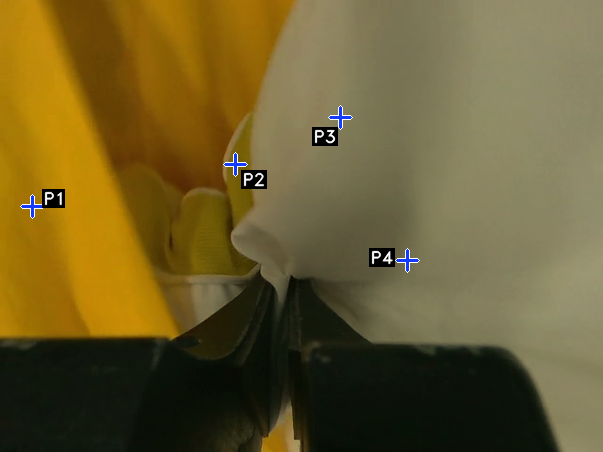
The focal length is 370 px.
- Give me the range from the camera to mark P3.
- Around 0.141 m.
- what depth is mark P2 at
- Around 0.149 m.
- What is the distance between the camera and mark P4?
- Around 0.156 m.
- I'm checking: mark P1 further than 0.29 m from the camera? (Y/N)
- N.
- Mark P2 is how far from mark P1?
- Around 0.086 m.
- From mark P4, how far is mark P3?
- Around 0.065 m.
